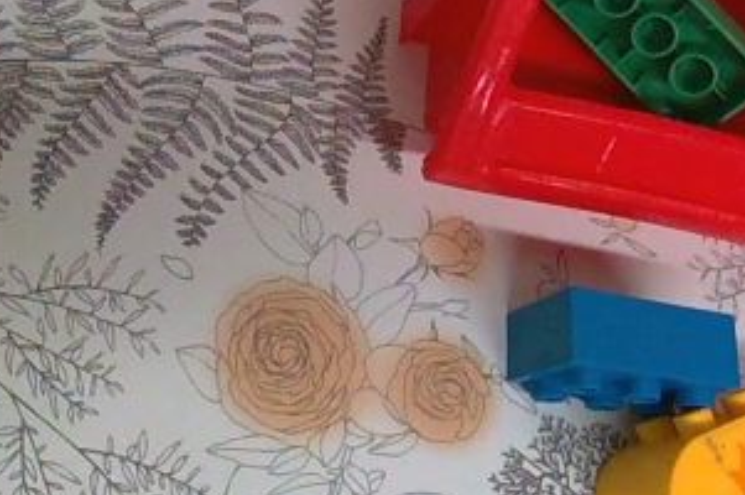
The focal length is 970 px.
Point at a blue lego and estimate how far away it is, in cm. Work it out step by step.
Pixel: (612, 350)
Endpoints: (509, 344), (737, 356)
Apparent size = √((737 − 509)² + (356 − 344)²) = 228 px
True size ≈ 5.5 cm
Depth = focal length × true size ÷ apparent size = 970 × 5.5 ÷ 228 = 23.4 cm
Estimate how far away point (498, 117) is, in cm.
23.4
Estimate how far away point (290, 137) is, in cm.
26.7
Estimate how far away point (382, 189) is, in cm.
26.9
